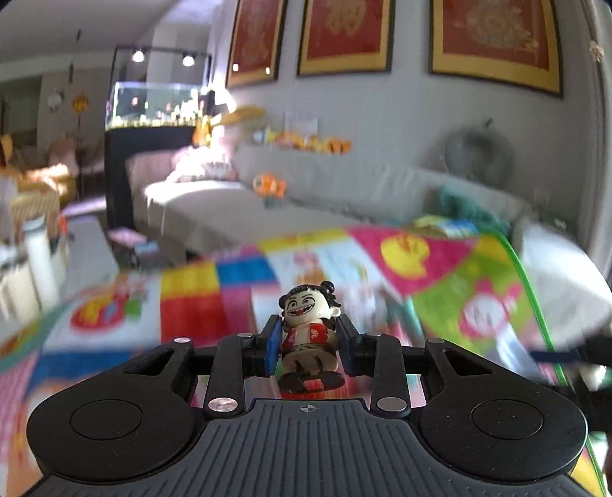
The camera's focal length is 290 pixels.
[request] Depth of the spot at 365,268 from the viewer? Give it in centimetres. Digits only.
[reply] 54
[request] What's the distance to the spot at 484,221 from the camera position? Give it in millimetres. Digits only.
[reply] 815
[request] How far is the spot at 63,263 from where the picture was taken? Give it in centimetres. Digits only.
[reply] 59
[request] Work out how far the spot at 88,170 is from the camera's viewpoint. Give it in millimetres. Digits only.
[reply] 2898
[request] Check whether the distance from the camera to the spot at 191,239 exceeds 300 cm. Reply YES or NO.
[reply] NO.
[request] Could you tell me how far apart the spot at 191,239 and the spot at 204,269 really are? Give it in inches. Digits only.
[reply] 30
